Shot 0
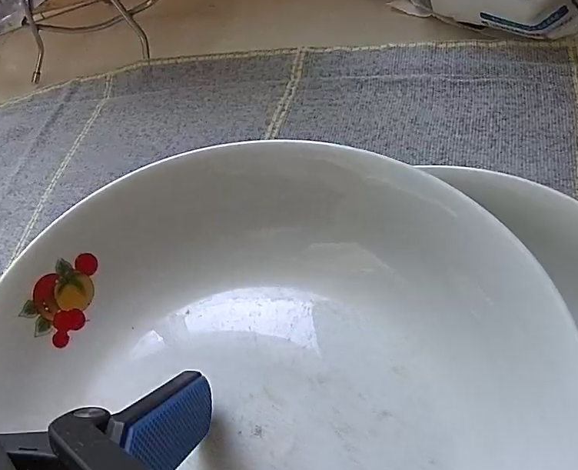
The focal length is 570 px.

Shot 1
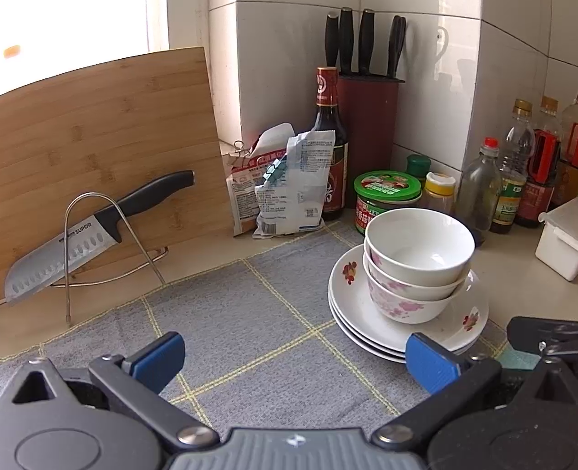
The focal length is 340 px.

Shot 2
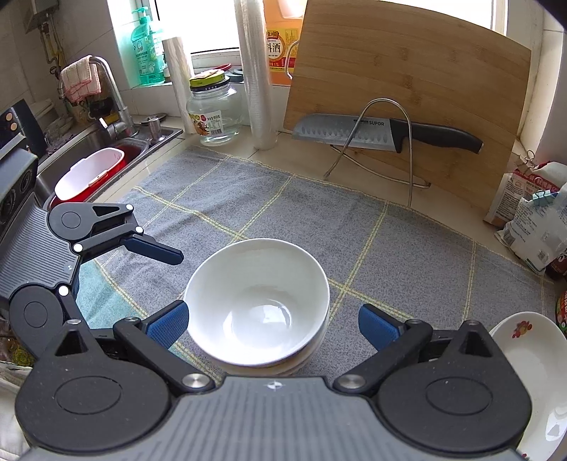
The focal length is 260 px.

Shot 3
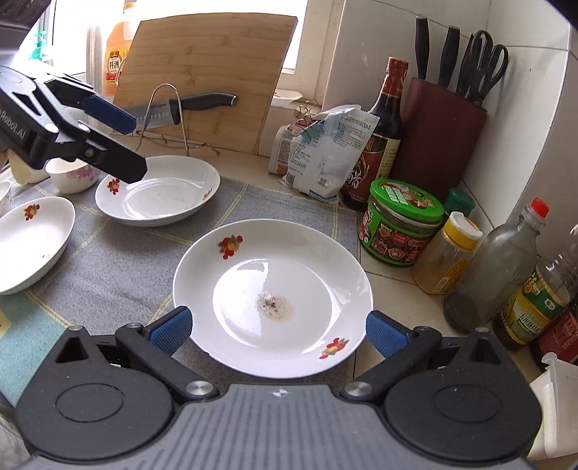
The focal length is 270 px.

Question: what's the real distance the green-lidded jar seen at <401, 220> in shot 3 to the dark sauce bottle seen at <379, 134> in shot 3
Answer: Roughly 0.133 meters in a straight line.

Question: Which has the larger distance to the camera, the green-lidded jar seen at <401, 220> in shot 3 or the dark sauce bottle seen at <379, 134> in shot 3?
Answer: My answer is the dark sauce bottle.

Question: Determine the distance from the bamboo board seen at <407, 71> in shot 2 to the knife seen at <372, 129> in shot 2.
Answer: Around 0.105 meters, point to point.

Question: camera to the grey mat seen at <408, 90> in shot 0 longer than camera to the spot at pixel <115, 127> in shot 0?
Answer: Nope.

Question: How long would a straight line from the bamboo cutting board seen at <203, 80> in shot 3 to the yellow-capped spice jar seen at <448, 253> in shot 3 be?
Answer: I get 0.448 meters.

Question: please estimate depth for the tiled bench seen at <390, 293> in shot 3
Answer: About 0.292 meters from the camera.

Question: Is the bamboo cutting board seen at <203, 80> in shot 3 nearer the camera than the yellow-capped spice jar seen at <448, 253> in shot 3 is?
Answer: Nope.

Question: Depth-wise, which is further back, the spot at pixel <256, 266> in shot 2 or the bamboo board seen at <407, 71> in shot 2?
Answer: My answer is the bamboo board seen at <407, 71> in shot 2.

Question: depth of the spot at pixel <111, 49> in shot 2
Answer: Looks like 0.582 meters.

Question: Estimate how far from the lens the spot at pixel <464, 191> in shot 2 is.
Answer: Approximately 0.284 meters.

